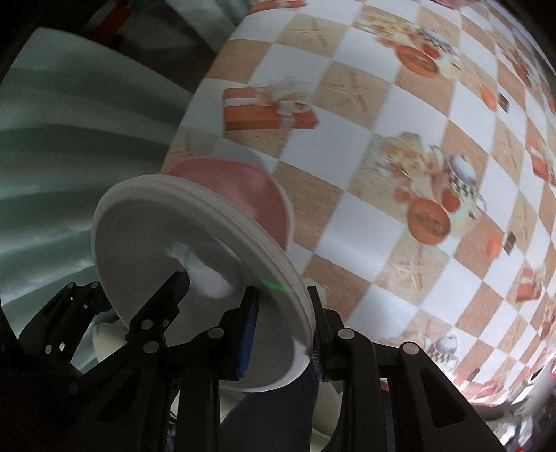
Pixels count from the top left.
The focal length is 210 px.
Query: Compute the depth of the spot at pixel [414, 101] in camera coordinates.
Result: 15 cm
Query: the spot at pixel [298, 339] further from lens than the spot at pixel [308, 202]
Reply YES or NO.
Result: NO
Query: I want to know how far the spot at pixel [308, 202] is from the spot at pixel [293, 59].
Result: 15 cm
Query: Pick the nearer of the spot at pixel [186, 145] and the spot at pixel [293, 59].
Result: The spot at pixel [293, 59]
Query: From this vantage point, how far off is the spot at pixel [334, 245]?
Result: 19 cm
Query: Tell me the distance from the camera to the spot at pixel [321, 234].
Result: 19 cm
